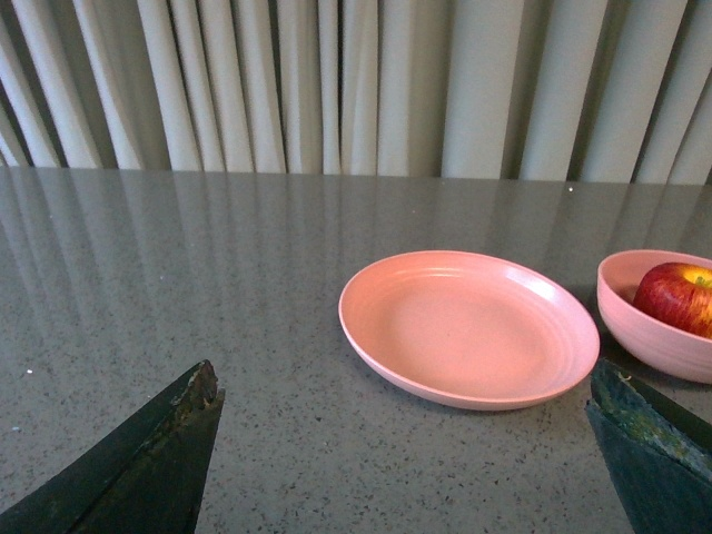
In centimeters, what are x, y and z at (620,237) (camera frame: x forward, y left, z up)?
(54.6, -32.8, 4.4)

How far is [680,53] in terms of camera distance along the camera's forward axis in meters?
0.629

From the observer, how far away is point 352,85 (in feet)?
2.153

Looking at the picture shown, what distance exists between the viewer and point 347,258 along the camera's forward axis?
1.574 feet

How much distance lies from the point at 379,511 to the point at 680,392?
234mm

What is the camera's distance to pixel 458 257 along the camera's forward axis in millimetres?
427

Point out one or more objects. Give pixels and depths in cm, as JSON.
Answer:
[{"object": "bowl", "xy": [634, 327], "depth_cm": 29.9}, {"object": "plate", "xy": [467, 327], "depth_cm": 36.4}]

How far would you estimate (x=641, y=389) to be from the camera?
0.280ft

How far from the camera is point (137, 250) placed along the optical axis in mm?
488

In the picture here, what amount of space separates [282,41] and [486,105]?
31.5 centimetres

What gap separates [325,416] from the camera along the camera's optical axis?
284 mm

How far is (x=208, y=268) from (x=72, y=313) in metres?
0.126

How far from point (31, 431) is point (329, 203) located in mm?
440

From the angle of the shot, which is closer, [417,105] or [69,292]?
[69,292]

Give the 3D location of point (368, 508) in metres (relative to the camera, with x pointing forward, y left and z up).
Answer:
(0.230, -0.007, -0.123)

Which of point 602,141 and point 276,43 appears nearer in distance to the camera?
point 276,43

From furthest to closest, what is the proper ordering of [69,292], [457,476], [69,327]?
[69,292], [69,327], [457,476]

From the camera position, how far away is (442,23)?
0.636 meters
